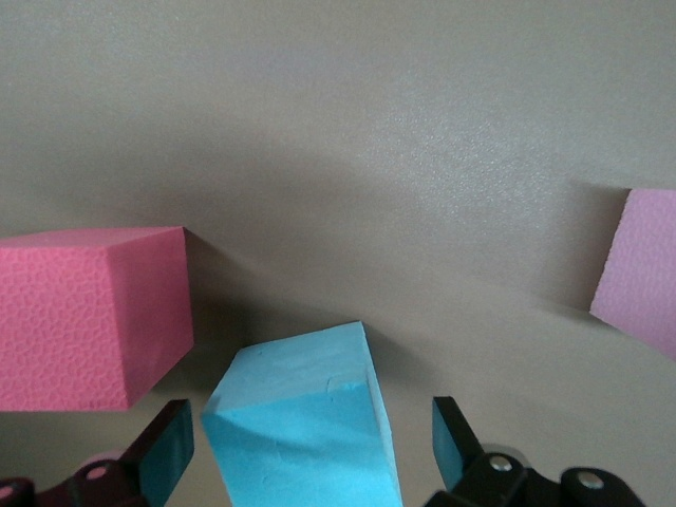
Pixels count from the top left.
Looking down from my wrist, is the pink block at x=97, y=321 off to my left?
yes
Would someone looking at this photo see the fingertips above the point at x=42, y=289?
no
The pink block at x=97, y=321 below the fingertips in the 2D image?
no
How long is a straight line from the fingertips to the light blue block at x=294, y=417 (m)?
0.029 m
